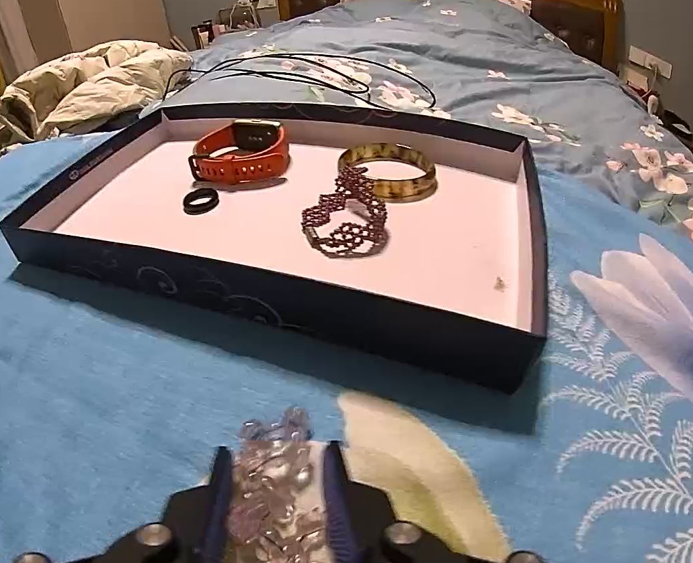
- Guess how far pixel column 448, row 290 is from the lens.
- About 18.1 cm.
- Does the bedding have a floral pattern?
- Yes, there are flowers printed on the bedding.
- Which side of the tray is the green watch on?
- The watch is on the left side of the tray, but its strap is orange-red, not green.
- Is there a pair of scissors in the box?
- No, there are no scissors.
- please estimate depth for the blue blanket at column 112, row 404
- About 13.5 cm.
